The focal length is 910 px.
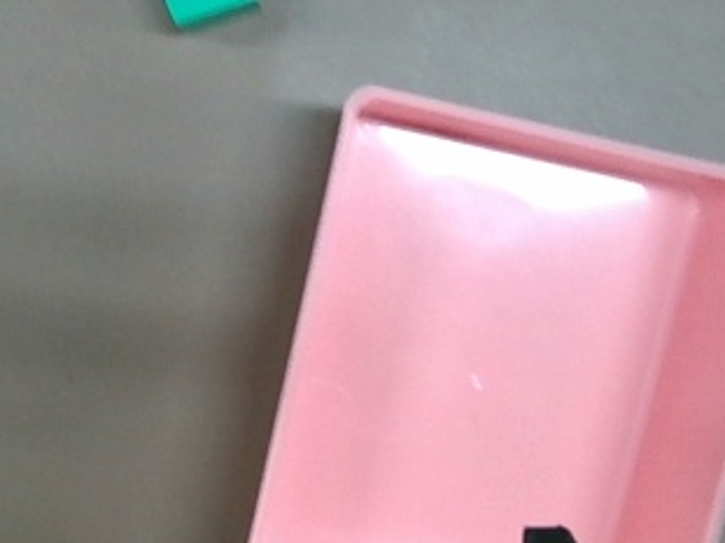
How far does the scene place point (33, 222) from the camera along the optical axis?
0.543 metres

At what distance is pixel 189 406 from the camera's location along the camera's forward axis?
567 mm

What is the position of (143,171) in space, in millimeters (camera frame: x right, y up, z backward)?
(-134, 62, -542)

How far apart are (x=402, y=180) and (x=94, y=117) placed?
0.191 meters

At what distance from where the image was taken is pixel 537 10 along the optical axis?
540mm

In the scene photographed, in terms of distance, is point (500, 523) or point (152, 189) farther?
point (500, 523)

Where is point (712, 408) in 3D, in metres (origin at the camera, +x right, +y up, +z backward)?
(0.194, -0.075, -0.515)

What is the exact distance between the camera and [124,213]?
54.5 centimetres

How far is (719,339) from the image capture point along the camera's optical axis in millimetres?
522

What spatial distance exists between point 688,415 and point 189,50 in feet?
1.193

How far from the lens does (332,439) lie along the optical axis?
57.8cm

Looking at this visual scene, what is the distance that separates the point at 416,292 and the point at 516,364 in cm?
7.9

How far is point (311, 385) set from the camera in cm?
57.2

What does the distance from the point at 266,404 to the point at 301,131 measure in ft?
0.562

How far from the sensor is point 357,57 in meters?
0.538

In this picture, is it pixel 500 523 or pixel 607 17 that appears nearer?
pixel 607 17

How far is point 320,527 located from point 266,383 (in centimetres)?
10.2

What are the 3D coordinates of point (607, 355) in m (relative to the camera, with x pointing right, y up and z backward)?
(0.153, -0.052, -0.579)

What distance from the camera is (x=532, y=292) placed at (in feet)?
1.870

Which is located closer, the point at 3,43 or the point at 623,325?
the point at 3,43

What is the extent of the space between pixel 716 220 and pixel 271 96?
0.274 meters
